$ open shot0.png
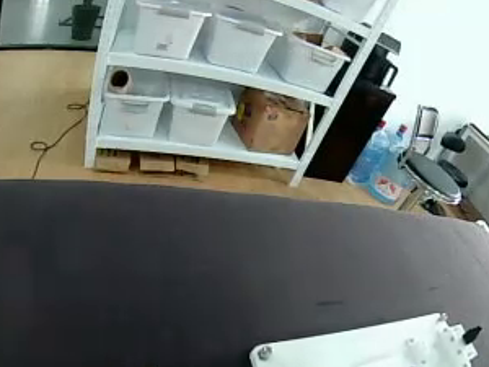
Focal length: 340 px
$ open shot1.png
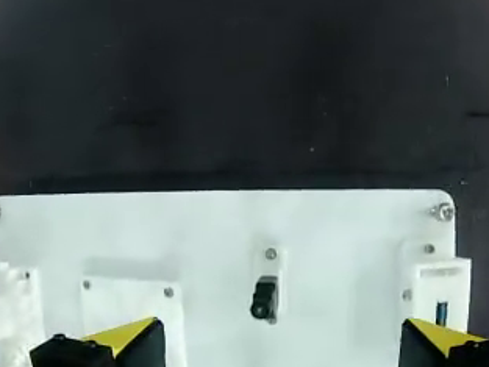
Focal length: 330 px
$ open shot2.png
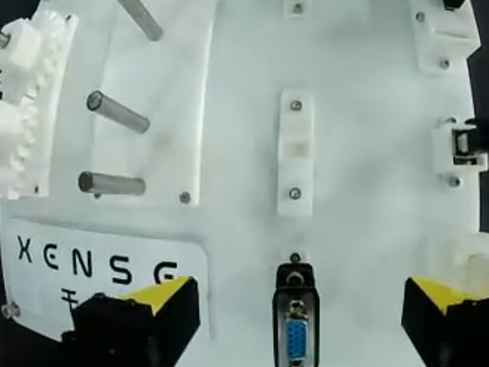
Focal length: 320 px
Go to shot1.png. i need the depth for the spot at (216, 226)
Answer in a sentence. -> The camera sees the spot at (216, 226) at a depth of 0.5 ft.
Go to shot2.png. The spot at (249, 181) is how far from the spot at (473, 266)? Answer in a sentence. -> The spot at (473, 266) and the spot at (249, 181) sit about 0.3 ft from each other.
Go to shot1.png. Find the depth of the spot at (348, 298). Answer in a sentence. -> The distance from the camera to the spot at (348, 298) is 0.5 ft.
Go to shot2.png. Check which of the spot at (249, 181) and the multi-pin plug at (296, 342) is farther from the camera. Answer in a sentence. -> When the spot at (249, 181) and the multi-pin plug at (296, 342) are compared by camera distance, the farther is the spot at (249, 181).
